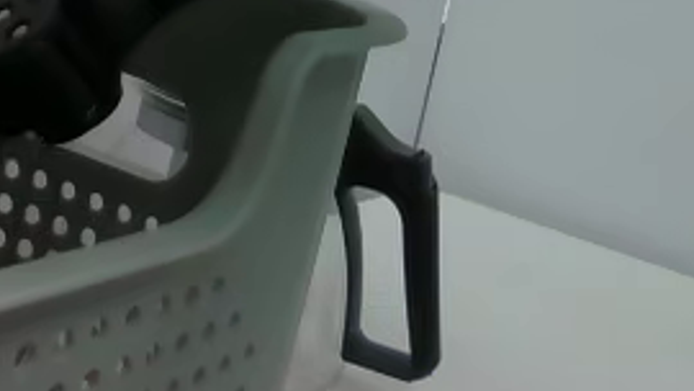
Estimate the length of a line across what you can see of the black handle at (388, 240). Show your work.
Actual size ≈ 10.1 cm
Edge pixels: (386, 129), (391, 376)
Size in pixels = sqrt((391 - 386)^2 + (376 - 129)^2) = 247 px
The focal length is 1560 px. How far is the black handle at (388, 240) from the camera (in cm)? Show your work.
Distance from the camera = focal length * actual size / size in pixels = 1560 * 10.1 / 247 = 63.8 cm
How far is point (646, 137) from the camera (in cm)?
96.7
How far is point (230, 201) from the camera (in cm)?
30.7
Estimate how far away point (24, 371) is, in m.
0.267
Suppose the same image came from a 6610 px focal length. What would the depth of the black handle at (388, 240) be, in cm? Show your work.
Distance from the camera = focal length * actual size / size in pixels = 6610 * 10.1 / 247 = 270.3 cm
